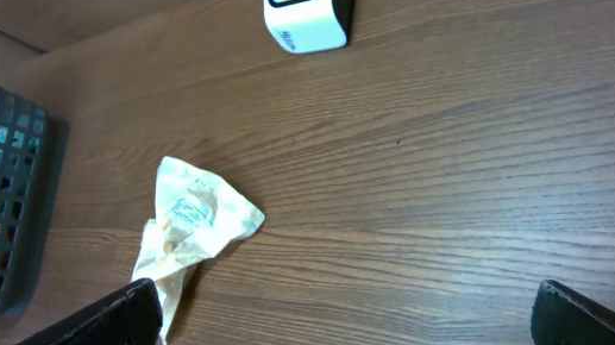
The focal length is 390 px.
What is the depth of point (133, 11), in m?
0.704
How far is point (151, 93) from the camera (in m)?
0.607
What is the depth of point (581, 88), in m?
0.325
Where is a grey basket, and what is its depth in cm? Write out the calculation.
Location: (10, 148)
Edges: (11, 93), (11, 312)
Apparent size = 312 - 93 = 219 px
Actual size: about 32.8 cm
Distance = focal length * actual size / apparent size = 390 * 32.8 / 219 = 58.4 cm
